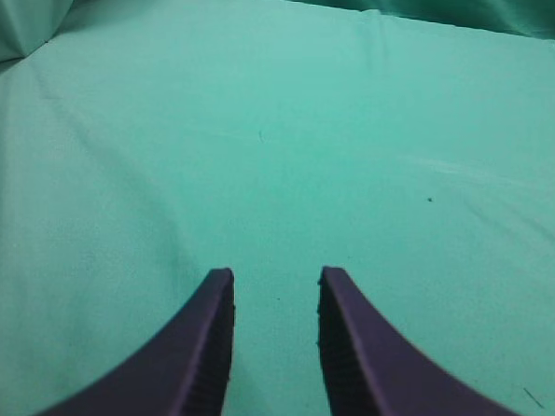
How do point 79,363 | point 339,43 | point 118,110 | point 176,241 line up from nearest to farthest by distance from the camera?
point 79,363 < point 176,241 < point 118,110 < point 339,43

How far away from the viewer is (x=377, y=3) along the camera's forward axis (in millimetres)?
638

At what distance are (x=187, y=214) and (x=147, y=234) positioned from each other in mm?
30

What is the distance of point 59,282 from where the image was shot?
10.61 inches

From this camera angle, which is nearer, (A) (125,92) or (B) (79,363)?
(B) (79,363)

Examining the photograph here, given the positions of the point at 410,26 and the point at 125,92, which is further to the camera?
the point at 410,26

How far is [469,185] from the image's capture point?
0.365 metres

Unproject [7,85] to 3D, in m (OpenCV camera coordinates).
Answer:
(-0.240, -0.109, 0.406)

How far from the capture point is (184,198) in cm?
32.8

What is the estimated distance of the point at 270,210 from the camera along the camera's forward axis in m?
0.326

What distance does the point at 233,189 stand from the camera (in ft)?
1.110

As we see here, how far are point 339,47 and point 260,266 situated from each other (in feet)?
1.087

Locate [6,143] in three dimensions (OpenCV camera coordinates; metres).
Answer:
(-0.209, -0.050, 0.352)

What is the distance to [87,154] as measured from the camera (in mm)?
353

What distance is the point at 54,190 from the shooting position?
1.057ft

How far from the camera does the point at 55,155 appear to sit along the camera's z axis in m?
0.348

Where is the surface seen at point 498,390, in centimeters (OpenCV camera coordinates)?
(11.2, 9.3, 24.1)

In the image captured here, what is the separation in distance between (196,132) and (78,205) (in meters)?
0.115

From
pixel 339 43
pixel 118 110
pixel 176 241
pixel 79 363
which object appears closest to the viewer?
pixel 79 363

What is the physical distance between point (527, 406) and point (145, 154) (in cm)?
29.5

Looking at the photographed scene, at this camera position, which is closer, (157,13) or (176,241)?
(176,241)

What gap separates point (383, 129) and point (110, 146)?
233 millimetres

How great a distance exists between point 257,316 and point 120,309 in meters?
0.077
